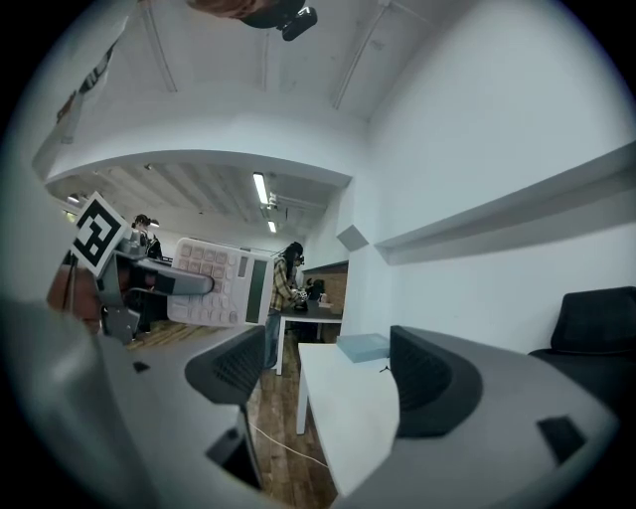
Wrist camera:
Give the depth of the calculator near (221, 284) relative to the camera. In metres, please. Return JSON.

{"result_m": 0.193}

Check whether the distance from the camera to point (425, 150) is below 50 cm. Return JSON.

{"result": false}

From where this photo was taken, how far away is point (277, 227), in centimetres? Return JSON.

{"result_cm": 500.0}

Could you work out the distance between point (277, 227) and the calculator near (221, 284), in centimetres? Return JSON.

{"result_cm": 510.6}

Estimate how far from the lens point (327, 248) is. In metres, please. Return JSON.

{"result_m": 2.663}

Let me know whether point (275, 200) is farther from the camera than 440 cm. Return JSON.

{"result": false}

